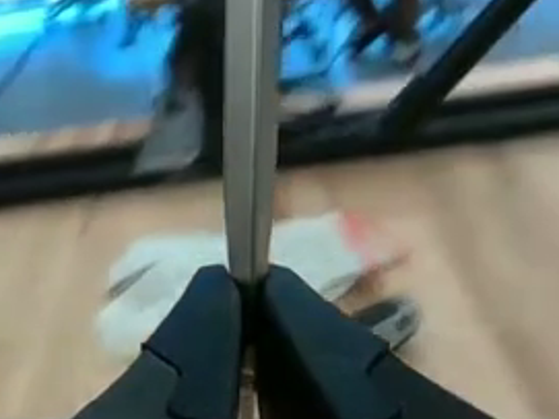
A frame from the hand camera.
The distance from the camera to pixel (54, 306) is 44.6 centimetres.
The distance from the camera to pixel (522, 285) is 42.4 centimetres.
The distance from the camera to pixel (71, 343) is 41.2 centimetres.
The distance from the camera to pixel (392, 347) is 37.1 centimetres.
